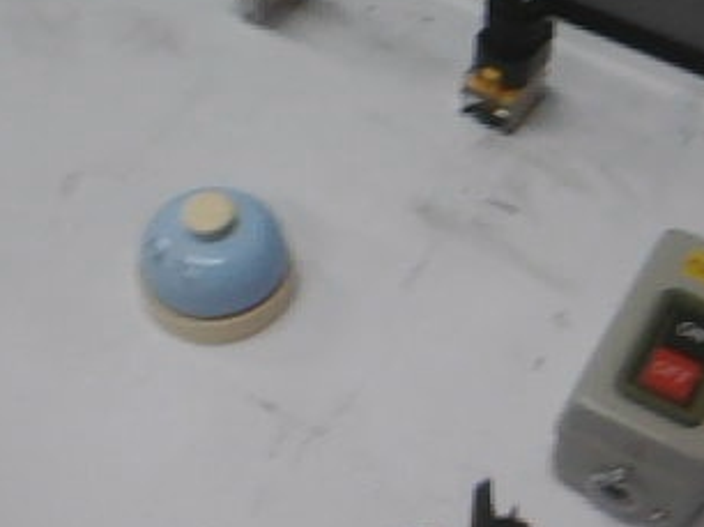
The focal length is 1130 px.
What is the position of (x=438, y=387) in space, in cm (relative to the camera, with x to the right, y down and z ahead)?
(3.4, 4.9, 44.1)

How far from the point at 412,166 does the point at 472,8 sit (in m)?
0.118

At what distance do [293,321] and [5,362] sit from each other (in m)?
0.110

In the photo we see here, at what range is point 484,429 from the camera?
42.9cm

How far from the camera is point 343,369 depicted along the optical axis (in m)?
0.446

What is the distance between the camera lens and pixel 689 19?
554mm

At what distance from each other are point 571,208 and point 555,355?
0.083 metres

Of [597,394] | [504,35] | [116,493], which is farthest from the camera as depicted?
[504,35]

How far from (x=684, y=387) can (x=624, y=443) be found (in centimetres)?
2.8

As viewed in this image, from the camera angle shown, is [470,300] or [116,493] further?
[470,300]

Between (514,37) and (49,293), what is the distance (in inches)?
8.81

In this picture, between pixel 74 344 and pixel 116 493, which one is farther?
pixel 74 344

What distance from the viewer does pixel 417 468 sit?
417mm

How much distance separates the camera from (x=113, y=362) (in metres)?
0.446

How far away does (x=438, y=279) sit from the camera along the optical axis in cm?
47.7

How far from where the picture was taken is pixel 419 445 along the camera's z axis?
42.4cm

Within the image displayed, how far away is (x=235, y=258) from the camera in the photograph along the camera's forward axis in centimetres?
43.7

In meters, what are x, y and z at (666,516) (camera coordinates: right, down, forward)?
(0.111, 0.089, 0.390)

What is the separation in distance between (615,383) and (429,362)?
9.1 cm

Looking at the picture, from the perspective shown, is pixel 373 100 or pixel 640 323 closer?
pixel 640 323

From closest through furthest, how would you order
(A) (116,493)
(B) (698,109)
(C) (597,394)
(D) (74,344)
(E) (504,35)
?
1. (C) (597,394)
2. (A) (116,493)
3. (D) (74,344)
4. (E) (504,35)
5. (B) (698,109)

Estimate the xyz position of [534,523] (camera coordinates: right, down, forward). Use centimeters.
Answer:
(6.6, 9.4, 40.3)

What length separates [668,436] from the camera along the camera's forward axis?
368 millimetres
